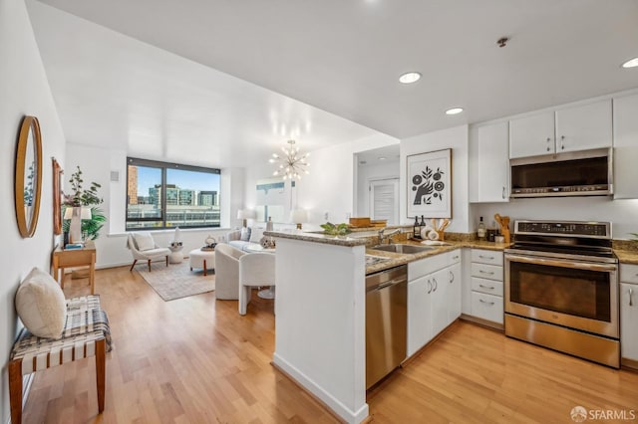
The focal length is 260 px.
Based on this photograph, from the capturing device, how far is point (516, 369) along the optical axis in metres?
2.10

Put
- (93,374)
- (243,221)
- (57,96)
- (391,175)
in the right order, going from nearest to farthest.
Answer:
(93,374)
(57,96)
(391,175)
(243,221)

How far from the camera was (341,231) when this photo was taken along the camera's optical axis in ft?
7.19

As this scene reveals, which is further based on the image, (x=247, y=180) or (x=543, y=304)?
(x=247, y=180)

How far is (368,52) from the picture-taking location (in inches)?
71.8

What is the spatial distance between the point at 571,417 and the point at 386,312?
1.28 m

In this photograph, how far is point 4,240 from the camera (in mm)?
1430

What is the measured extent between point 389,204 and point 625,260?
390 cm

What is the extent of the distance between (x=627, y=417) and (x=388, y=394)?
149 centimetres

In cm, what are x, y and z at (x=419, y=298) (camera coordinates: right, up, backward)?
(88, -76, -225)

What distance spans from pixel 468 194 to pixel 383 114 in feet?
4.94

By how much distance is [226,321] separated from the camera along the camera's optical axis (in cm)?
303

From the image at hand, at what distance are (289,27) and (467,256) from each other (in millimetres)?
2894

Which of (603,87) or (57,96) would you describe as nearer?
(603,87)

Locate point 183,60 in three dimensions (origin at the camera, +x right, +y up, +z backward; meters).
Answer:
(-1.24, 1.39, -2.34)

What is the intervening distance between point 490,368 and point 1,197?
11.5 ft

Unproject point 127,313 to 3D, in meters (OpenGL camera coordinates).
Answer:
(-2.46, -1.30, -3.28)

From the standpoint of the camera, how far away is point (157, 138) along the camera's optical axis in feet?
16.1

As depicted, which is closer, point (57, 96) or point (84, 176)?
point (57, 96)

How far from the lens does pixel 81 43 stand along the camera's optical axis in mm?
2123

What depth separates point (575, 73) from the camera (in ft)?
6.86

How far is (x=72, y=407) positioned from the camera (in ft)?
5.64

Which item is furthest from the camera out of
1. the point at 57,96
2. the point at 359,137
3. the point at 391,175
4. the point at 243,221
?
the point at 243,221
